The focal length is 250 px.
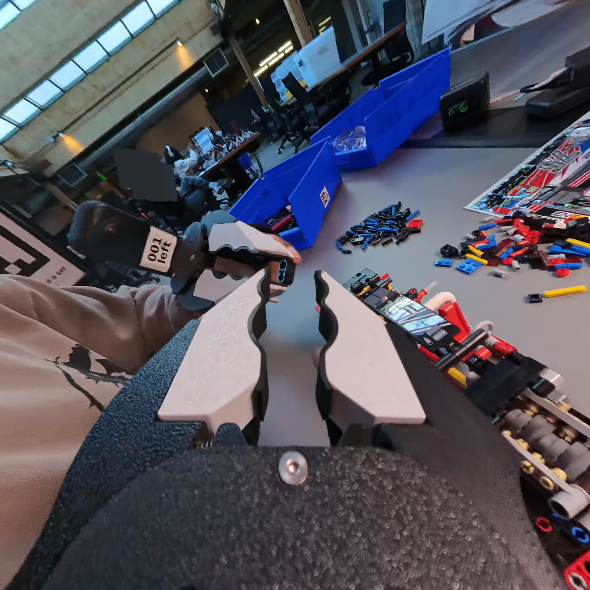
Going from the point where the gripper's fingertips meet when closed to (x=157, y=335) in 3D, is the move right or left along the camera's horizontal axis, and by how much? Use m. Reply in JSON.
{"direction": "left", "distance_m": 0.209}

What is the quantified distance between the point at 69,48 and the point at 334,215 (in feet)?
18.968

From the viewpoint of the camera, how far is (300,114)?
3.954m

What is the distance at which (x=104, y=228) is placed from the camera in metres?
0.200

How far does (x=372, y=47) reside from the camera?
8.319 ft

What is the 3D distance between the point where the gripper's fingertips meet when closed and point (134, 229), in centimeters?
16.3

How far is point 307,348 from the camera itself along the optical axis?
303 millimetres

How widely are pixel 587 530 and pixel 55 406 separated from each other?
35.7 centimetres

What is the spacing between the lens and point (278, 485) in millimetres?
47

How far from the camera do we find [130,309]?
390mm

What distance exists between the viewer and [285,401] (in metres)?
0.267

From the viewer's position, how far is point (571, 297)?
19.4cm

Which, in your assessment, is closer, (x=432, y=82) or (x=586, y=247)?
(x=586, y=247)

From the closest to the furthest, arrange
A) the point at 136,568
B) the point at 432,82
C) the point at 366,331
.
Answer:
the point at 136,568
the point at 366,331
the point at 432,82

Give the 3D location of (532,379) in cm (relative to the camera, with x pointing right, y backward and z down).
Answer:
(12.7, -13.2, 4.5)

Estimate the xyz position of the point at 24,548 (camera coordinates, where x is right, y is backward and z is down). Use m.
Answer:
(-0.163, -0.150, 0.153)

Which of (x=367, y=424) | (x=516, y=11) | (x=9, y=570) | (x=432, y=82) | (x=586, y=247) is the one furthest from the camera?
(x=432, y=82)

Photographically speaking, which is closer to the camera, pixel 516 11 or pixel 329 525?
pixel 329 525

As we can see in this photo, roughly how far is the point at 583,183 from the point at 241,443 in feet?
1.291

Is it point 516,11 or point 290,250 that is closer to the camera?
point 290,250

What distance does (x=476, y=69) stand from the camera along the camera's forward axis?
2.726 metres

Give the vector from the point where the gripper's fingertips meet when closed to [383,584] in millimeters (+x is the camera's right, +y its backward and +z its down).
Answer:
(13, 116, 58)

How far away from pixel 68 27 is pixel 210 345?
6094 mm

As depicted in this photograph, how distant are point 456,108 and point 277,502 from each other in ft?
2.196

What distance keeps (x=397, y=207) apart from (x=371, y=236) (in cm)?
6.9

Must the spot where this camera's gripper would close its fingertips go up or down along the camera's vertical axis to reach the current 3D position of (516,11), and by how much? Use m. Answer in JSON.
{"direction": "up", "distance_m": 0.271}

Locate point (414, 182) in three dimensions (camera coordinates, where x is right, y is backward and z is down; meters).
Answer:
(0.209, -0.434, -0.197)
